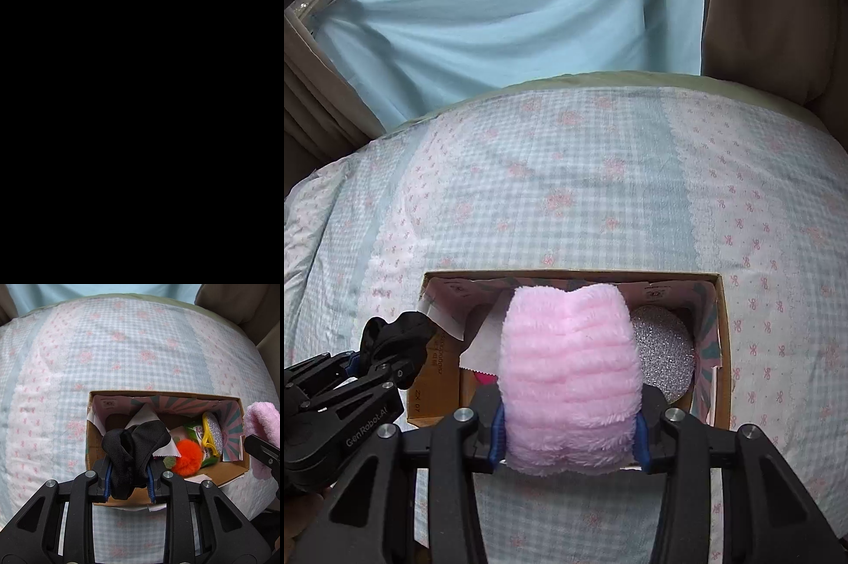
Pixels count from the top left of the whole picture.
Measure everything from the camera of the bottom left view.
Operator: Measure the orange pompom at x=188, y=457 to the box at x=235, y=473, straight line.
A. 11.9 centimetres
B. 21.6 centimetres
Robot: A
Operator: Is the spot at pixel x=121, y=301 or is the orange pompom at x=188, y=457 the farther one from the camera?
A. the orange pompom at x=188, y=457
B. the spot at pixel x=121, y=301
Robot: B
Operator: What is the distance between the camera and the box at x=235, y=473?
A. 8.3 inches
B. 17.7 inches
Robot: A
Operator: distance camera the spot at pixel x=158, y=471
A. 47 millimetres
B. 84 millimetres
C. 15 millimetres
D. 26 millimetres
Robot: B
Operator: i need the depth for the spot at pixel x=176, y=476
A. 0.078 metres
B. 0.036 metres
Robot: A
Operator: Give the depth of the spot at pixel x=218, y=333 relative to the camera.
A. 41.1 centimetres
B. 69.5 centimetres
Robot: A
